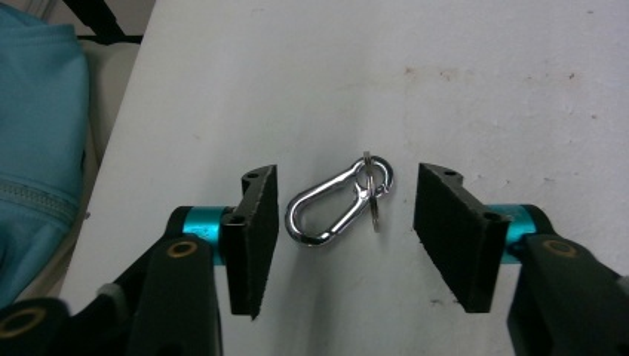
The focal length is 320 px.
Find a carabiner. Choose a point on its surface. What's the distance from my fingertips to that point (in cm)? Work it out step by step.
Where the fingertips would meet: pixel (340, 196), depth ≈ 11.2 cm
Carabiner: pixel (309, 196), depth ≈ 13.4 cm
Ahead = object depth − fingertip depth = 13.4 − 11.2 = 2.2 cm
Right of the fingertips ≈ -1.1 cm
Down from the fingertips ≈ 0.1 cm
Total distance = √(ahead² + right² + down²) = √(2.2² + (-1.1)² + 0.1²) = 2.5 cm
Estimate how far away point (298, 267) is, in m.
0.128
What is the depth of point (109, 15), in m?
0.492
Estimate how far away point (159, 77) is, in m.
0.164
